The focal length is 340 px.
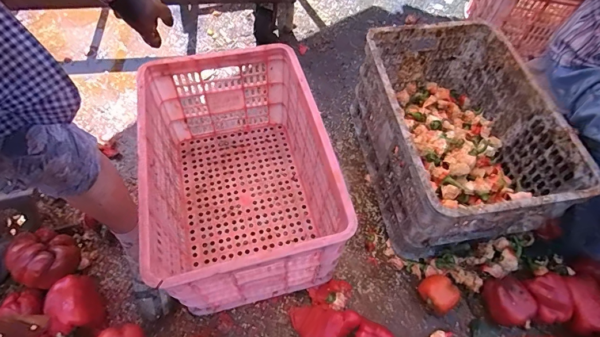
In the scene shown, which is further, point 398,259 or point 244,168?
point 244,168

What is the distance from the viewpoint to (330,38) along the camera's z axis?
126.9 cm

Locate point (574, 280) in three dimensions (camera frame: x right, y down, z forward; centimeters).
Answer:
(62.5, 25.4, 78.2)

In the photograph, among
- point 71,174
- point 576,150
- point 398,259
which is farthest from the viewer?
point 398,259

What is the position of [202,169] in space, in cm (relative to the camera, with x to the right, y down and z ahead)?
(-26.7, 0.2, 94.9)

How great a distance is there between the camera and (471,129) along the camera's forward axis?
93.9cm

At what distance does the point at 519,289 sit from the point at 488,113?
0.46 metres

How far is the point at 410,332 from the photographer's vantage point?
763 millimetres

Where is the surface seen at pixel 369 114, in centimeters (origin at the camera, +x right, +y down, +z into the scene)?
(18.9, -14.8, 93.6)

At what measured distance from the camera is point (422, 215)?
69.4cm

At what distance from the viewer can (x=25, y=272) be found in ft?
2.29

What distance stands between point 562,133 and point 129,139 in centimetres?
109.3

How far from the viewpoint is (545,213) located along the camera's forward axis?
71.6cm

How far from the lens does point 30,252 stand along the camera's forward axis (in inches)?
28.26

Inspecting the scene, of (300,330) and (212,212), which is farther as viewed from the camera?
(212,212)

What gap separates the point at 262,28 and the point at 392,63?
1.691 ft

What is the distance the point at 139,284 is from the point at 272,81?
1.886ft

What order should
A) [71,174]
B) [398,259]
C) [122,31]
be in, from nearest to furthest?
[71,174] < [398,259] < [122,31]

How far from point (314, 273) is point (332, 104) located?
1.899 feet

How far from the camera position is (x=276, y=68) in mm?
868

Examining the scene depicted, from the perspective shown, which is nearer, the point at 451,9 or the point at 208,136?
the point at 208,136

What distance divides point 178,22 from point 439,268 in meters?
1.21

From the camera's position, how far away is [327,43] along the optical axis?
1254mm
